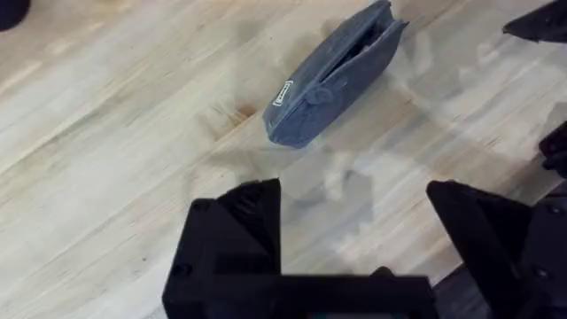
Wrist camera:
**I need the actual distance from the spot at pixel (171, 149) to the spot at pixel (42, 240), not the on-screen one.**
8.5 inches

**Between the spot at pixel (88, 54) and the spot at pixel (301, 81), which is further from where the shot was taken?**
the spot at pixel (88, 54)

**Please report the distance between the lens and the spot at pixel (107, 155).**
17.9 inches

